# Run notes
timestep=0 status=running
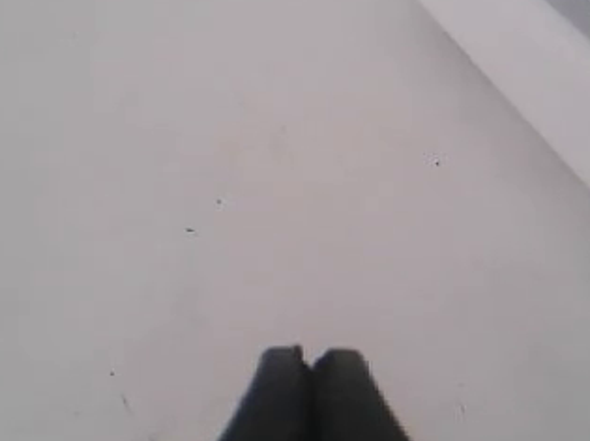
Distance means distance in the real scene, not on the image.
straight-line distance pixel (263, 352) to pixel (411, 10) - 183 mm
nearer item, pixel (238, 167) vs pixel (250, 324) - pixel (250, 324)
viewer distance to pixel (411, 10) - 396 mm
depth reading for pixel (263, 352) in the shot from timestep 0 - 284 mm
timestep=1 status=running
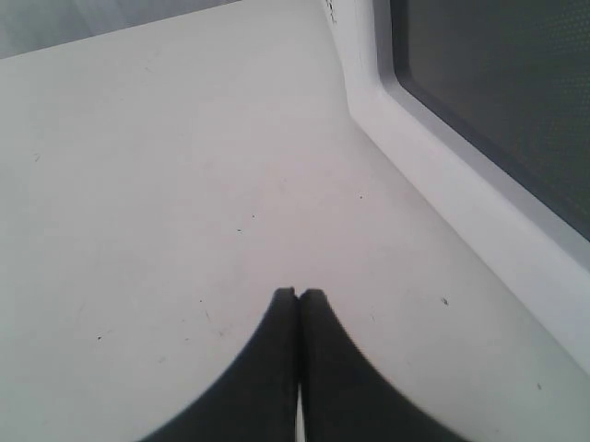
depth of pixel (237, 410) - 66 mm
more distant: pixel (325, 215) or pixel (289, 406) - pixel (325, 215)
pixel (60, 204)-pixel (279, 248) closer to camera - pixel (279, 248)
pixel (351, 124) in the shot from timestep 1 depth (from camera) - 397 mm
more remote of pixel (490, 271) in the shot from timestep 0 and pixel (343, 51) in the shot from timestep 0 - pixel (343, 51) in the shot from timestep 0
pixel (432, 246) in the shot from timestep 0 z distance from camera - 301 mm
